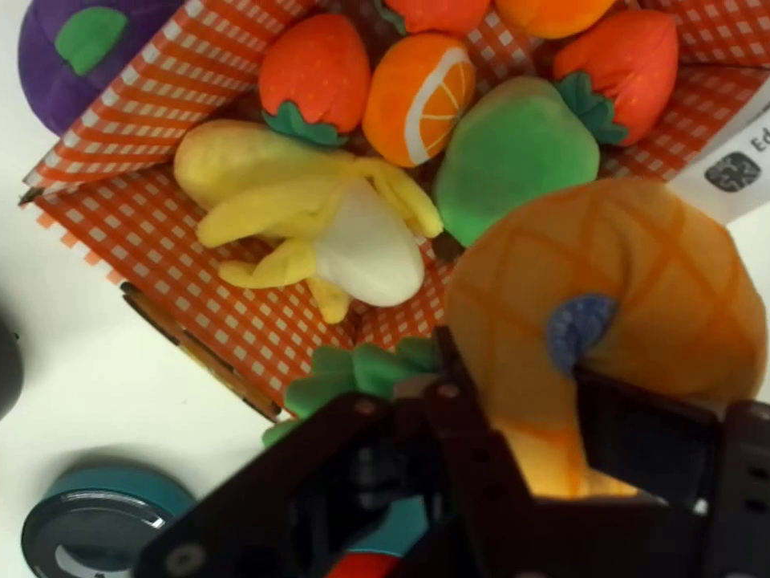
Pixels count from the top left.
A gripper closing on the round orange toy at [424, 77] needs an opening of about 0.04m.
In camera coordinates, the purple toy at [82, 34] has a depth of 0.23m.
